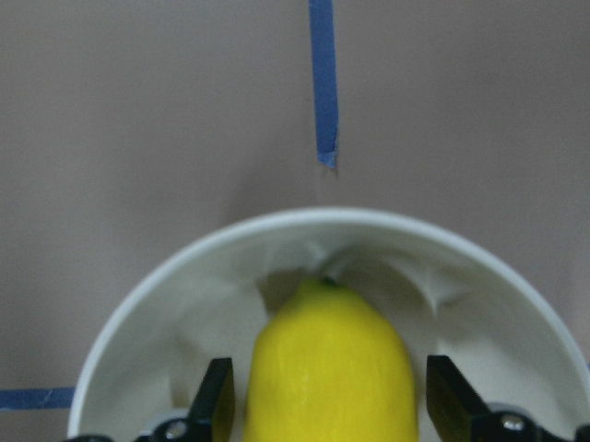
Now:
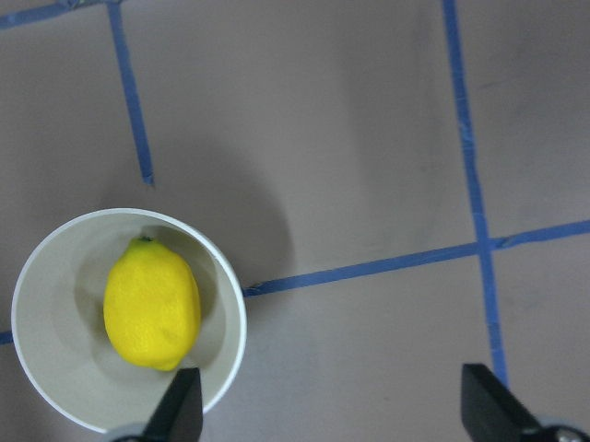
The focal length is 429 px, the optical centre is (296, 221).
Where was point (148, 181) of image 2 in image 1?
[329, 161]
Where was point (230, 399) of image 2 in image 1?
out of view
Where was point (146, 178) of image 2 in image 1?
[324, 154]
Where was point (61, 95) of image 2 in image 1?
out of view
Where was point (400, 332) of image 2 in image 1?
out of view
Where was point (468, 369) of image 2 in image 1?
on the gripper
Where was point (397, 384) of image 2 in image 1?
out of view
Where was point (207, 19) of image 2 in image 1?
out of view
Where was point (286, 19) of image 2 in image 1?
out of view
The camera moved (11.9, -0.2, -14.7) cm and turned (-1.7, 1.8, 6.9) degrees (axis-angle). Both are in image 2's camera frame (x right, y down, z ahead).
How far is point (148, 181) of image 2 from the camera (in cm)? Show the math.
Match in image 1: (329, 161)
Lens distortion: small
With the camera's turn undone = (329, 161) rotated by (1.7, -1.8, -6.9) degrees = (307, 145)
Shift in x = 307 − 148 = 159 px
Pixels from centre = 307 − 296 = 11 px
Depth = (focal length × move right − pixels from centre × move ahead) ÷ shift = (429 × 11.9 − 11 × (-14.7)) ÷ 159 = (5105.1 − (-161.7)) ÷ 159 = 5266.8 ÷ 159 = 33.1 cm
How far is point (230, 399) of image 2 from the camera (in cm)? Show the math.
Match in image 1: out of view, so can't triangulate
Depth by eye ≈ 35.1 cm
